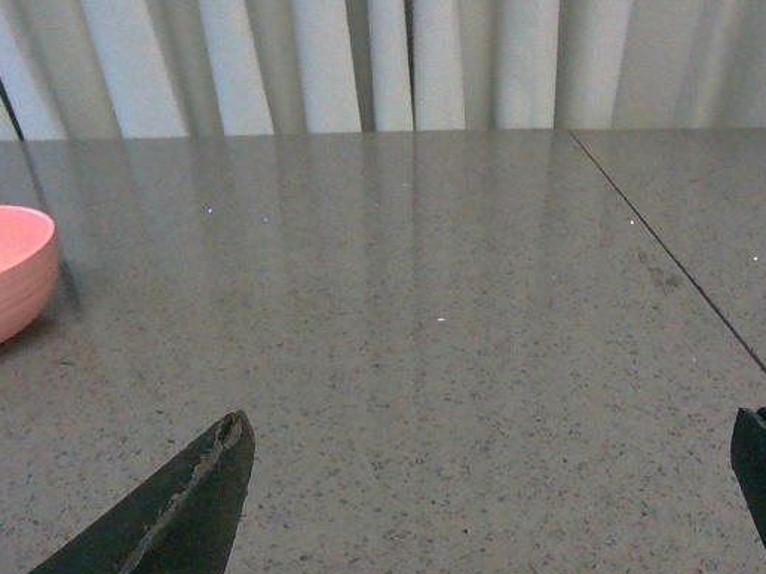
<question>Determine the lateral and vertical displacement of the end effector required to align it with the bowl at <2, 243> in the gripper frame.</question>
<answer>left: 28.1 cm, down: 9.1 cm</answer>
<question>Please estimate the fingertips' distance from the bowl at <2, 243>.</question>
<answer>39.5 cm</answer>
